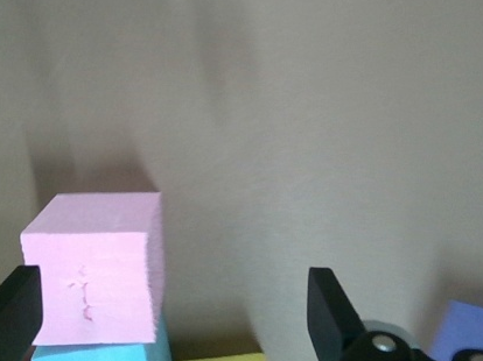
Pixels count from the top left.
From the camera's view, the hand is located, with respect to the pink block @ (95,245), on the right.
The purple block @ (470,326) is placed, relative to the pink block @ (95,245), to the right in this shot.
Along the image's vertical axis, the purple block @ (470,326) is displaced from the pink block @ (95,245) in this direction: down.
